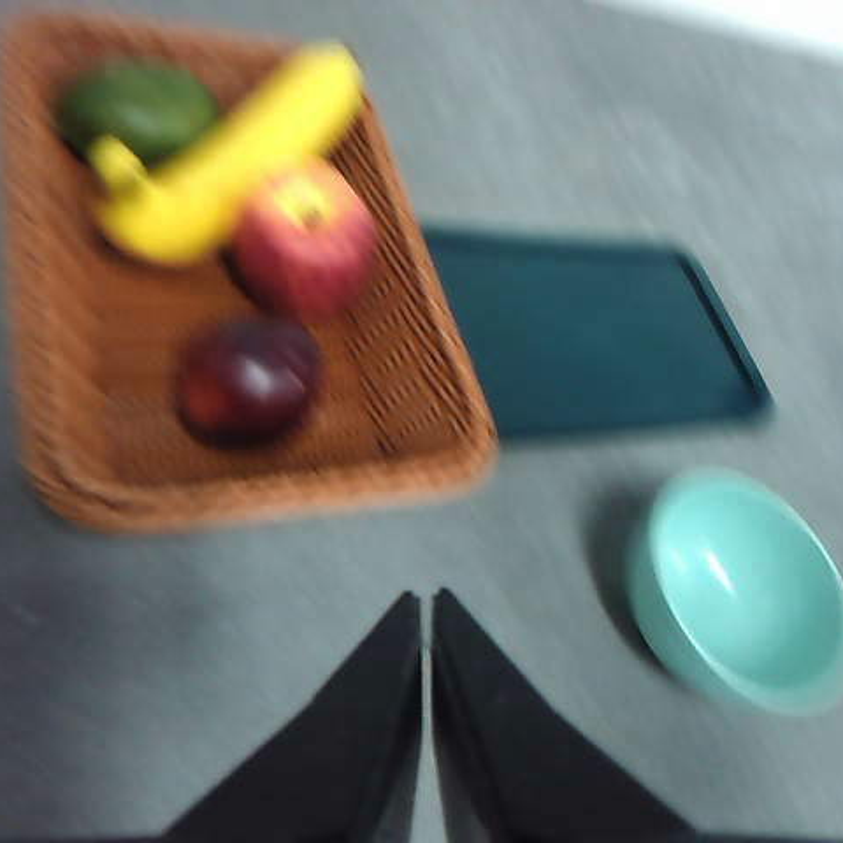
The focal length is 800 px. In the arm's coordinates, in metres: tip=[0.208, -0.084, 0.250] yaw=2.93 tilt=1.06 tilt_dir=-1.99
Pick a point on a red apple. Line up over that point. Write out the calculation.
Red apple: at (306, 229)
Going straight down, the gripper lands: below the picture
Gap right in the picture ≈ -0.011 m
Gap up in the picture ≈ 0.251 m
Picture right, in the arm's axes = (cos(yaw), sin(yaw)) = (cos(2.93), sin(2.93)) = (-0.978, 0.210)
Picture up, in the arm's axes = (-sin(yaw), cos(yaw)) = (-0.210, -0.978)
Move = gap right * picture right + gap up * picture up = -0.011 * (-0.978, 0.210) + 0.251 * (-0.210, -0.978) = (-0.042, -0.248) m
New position = tip + move = (0.208, -0.084) + (-0.042, -0.248) = (0.166, -0.332) m
Length of the move = sqrt((-0.042)^2 + (-0.248)^2) = 0.252 m
Lined up before moving (within 0.02 m)? 0.252 >= 0.02, so no
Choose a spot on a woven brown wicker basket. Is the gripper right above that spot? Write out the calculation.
Woven brown wicker basket: at (397, 431)
Going straight down, the gripper lands: below the picture
Gap right in the picture ≈ 0.056 m
Gap up in the picture ≈ 0.193 m
Picture right, in the arm's axes = (cos(yaw), sin(yaw)) = (cos(2.93), sin(2.93)) = (-0.978, 0.210)
Picture up, in the arm's axes = (-sin(yaw), cos(yaw)) = (-0.210, -0.978)
Move = gap right * picture right + gap up * picture up = 0.056 * (-0.978, 0.210) + 0.193 * (-0.210, -0.978) = (-0.095, -0.177) m
New position = tip + move = (0.208, -0.084) + (-0.095, -0.177) = (0.113, -0.261) m
Length of the move = sqrt((-0.095)^2 + (-0.177)^2) = 0.201 m
Lined up (within 0.02 m)? 0.201 >= 0.02, so no
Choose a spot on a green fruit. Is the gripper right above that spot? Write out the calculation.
Green fruit: at (155, 106)
Going straight down, the gripper lands: below the picture
Gap right in the picture ≈ -0.093 m
Gap up in the picture ≈ 0.318 m
Picture right, in the arm's axes = (cos(yaw), sin(yaw)) = (cos(2.93), sin(2.93)) = (-0.978, 0.210)
Picture up, in the arm's axes = (-sin(yaw), cos(yaw)) = (-0.210, -0.978)
Move = gap right * picture right + gap up * picture up = -0.093 * (-0.978, 0.210) + 0.318 * (-0.210, -0.978) = (0.024, -0.331) m
New position = tip + move = (0.208, -0.084) + (0.024, -0.331) = (0.232, -0.415) m
Length of the move = sqrt(0.024^2 + (-0.331)^2) = 0.332 m
Lined up (within 0.02 m)? 0.332 >= 0.02, so no
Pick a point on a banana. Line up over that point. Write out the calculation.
Banana: at (171, 215)
Going straight down, the gripper lands: below the picture
Gap right in the picture ≈ -0.071 m
Gap up in the picture ≈ 0.246 m
Picture right, in the arm's axes = (cos(yaw), sin(yaw)) = (cos(2.93), sin(2.93)) = (-0.978, 0.210)
Picture up, in the arm's axes = (-sin(yaw), cos(yaw)) = (-0.210, -0.978)
Move = gap right * picture right + gap up * picture up = -0.071 * (-0.978, 0.210) + 0.246 * (-0.210, -0.978) = (0.018, -0.255) m
New position = tip + move = (0.208, -0.084) + (0.018, -0.255) = (0.226, -0.339) m
Length of the move = sqrt(0.018^2 + (-0.255)^2) = 0.256 m
Lined up before moving (within 0.02 m)? 0.256 >= 0.02, so no
